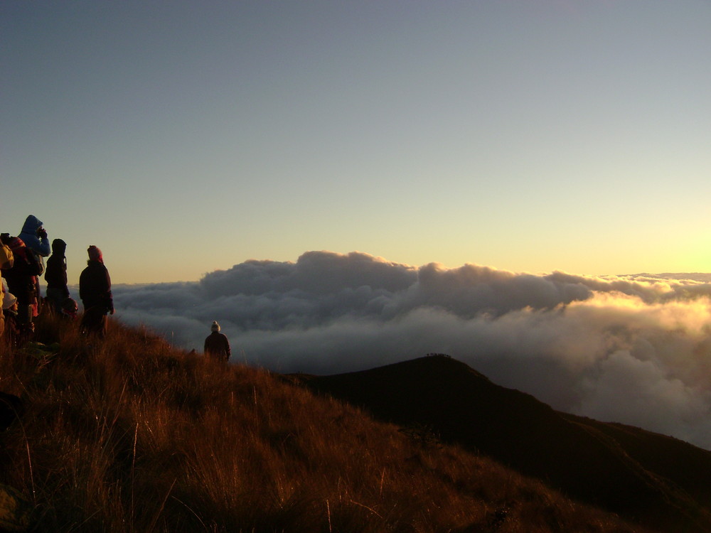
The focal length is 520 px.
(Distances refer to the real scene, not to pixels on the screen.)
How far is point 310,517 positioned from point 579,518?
7.39 meters

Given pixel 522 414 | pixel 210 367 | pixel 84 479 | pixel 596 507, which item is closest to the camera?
pixel 84 479

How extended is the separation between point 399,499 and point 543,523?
436 cm

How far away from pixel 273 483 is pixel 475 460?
8595mm

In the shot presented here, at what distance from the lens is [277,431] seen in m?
6.41

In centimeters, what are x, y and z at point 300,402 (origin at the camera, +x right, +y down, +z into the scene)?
(-97, 240, 924)

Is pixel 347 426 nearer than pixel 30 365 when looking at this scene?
No

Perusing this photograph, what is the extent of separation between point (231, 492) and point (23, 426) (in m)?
1.49

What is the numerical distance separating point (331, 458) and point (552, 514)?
16.0 feet

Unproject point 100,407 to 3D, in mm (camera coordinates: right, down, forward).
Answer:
(-2140, 1185, 4406)

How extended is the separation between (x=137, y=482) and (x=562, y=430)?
33609 millimetres

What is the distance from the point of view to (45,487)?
120 inches

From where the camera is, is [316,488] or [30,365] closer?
[316,488]

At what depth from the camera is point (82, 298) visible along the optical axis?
834cm

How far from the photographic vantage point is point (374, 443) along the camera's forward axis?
8.45 m

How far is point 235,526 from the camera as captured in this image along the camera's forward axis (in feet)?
10.2

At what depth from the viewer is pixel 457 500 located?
645cm

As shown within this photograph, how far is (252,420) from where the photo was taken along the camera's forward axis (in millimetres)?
6523

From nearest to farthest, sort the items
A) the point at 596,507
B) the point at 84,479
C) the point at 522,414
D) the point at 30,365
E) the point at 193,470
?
the point at 84,479
the point at 193,470
the point at 30,365
the point at 596,507
the point at 522,414

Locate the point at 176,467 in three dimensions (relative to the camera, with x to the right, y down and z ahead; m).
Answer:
(-1.35, 1.52, 3.95)

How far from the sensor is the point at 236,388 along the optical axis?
26.6ft

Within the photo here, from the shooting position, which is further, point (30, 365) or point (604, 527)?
point (604, 527)

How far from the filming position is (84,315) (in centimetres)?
818
